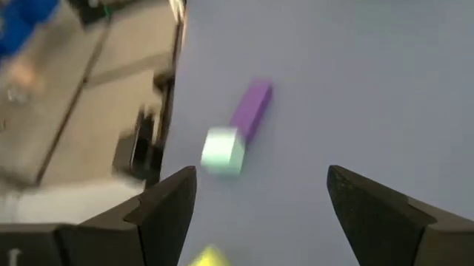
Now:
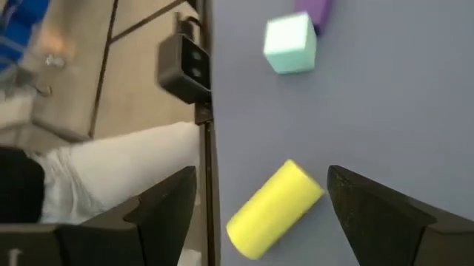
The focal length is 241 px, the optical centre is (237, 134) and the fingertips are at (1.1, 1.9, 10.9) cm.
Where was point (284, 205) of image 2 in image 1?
out of view
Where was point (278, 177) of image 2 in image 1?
[198, 261]
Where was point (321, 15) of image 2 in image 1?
[249, 128]
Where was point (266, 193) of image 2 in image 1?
out of view
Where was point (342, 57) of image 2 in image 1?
[261, 167]
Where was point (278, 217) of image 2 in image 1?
out of view
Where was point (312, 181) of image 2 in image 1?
[224, 262]
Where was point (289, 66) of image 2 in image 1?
[220, 169]
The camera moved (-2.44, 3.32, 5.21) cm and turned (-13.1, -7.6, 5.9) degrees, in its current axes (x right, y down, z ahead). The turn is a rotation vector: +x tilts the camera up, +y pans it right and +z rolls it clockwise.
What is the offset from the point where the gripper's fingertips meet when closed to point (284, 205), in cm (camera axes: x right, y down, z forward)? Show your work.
Same point in image 1: out of view, so can't triangulate
Estimated depth ~ 13.9 cm
Right of the camera = (x - centre x) * depth / focal length = (284 - 237) * 13.9 / 241 = 2.7 cm
Down from the camera = (y - centre y) * depth / focal length = (205 - 134) * 13.9 / 241 = 4.1 cm
Offset = (right, down, depth) - fingertips = (2.7, 4.1, 13.9) - (1.1, 1.9, 10.9) = (1.6, 2.2, 3.0) cm
Would closing now pinch that exact spot? no
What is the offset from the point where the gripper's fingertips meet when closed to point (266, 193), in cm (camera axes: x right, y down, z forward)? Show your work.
Same point in image 1: out of view, so can't triangulate
Estimated depth ~ 14.5 cm
Right of the camera = (x - centre x) * depth / focal length = (266 - 237) * 14.5 / 241 = 1.7 cm
Down from the camera = (y - centre y) * depth / focal length = (193 - 134) * 14.5 / 241 = 3.5 cm
Offset = (right, down, depth) - fingertips = (1.7, 3.5, 14.5) - (1.1, 1.9, 10.9) = (0.6, 1.6, 3.6) cm
Would closing now pinch that exact spot? no
